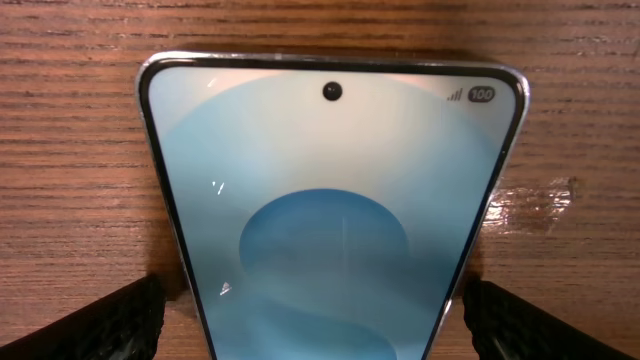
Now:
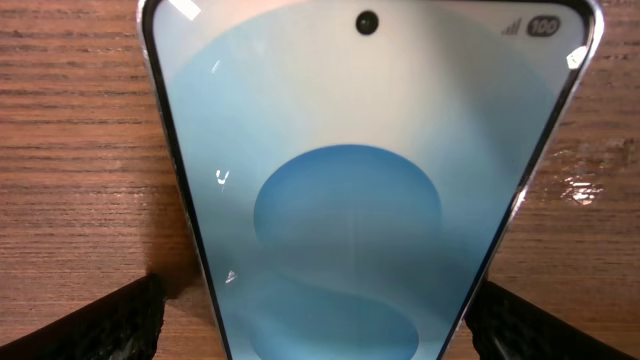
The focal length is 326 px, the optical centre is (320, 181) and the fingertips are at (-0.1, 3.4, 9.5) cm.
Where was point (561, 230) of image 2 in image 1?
[522, 256]
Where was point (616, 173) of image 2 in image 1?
[565, 206]
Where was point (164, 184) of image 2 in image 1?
[158, 219]
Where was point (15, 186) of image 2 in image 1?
[20, 222]
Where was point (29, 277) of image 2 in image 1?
[29, 303]
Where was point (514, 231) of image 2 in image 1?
[480, 257]
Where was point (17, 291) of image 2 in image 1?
[17, 316]
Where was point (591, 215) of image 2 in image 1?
[548, 243]
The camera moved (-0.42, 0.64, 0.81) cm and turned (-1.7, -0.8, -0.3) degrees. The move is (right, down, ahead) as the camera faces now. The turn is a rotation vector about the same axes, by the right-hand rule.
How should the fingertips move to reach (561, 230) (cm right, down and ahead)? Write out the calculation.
In image 1: (522, 256)
Lens distortion: small
Without the rotation = (522, 256) rotated by (1.7, 0.8, 0.3) degrees = (527, 248)
Disparity in x = 527 - 561 = -34 px
Pixels from centre = 527 - 320 = 207 px
Depth = (focal length · move right - pixels from centre · move ahead) / disparity = (326 · (-0.42) - 207 · 0.81) / (-34) = (-136.92 - 167.67) / (-34) = -304.59 / (-34) = 9.0 cm
Right of the camera = (x - centre x) · depth / focal length = (561 - 320) · 9.0 / 326 = 6.7 cm
Down from the camera = (y - centre y) · depth / focal length = (230 - 181) · 9.0 / 326 = 1.4 cm
From the fingertips = (right, down, depth) - fingertips = (6.7, 1.4, 9.0) - (-0.1, 3.4, 9.5) = (6.8, -2.0, -0.5) cm
Is that point where the fingertips would close? no
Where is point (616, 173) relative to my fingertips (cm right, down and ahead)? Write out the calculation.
In image 1: (565, 206)
Lens distortion: small
Without the rotation = (565, 206) rotated by (1.7, 0.8, 0.3) degrees = (572, 198)
Disparity in x = 572 - 616 = -44 px
Pixels from centre = 572 - 320 = 252 px
Depth = (focal length · move right - pixels from centre · move ahead) / disparity = (326 · (-0.42) - 252 · 0.81) / (-44) = (-136.92 - 204.12) / (-44) = -341.04 / (-44) = 7.8 cm
Right of the camera = (x - centre x) · depth / focal length = (616 - 320) · 7.8 / 326 = 7.1 cm
Down from the camera = (y - centre y) · depth / focal length = (173 - 181) · 7.8 / 326 = -0.2 cm
From the fingertips = (right, down, depth) - fingertips = (7.1, -0.2, 7.8) - (-0.1, 3.4, 9.5) = (7.2, -3.6, -1.7) cm
Is that point where the fingertips would close? no
